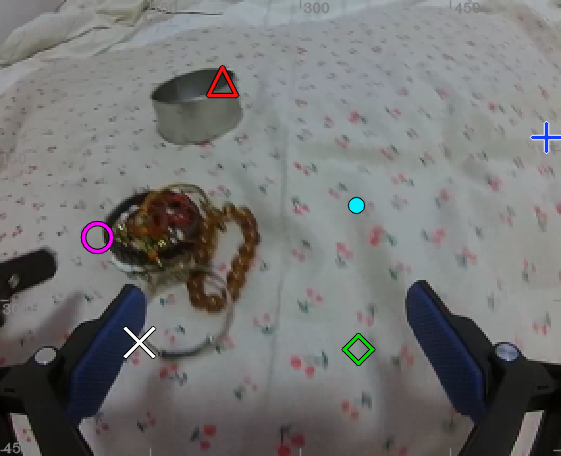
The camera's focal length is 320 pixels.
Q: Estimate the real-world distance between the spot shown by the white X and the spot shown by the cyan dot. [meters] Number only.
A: 0.171
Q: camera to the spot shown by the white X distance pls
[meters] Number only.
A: 0.178
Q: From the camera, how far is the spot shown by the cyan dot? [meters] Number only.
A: 0.220
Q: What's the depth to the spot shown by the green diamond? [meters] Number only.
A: 0.154
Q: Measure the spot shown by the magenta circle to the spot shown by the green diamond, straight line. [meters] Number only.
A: 0.226
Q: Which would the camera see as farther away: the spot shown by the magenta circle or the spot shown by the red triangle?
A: spot shown by the red triangle
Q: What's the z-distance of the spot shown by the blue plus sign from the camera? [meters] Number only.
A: 0.231
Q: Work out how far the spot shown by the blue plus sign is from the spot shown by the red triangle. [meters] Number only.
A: 0.372
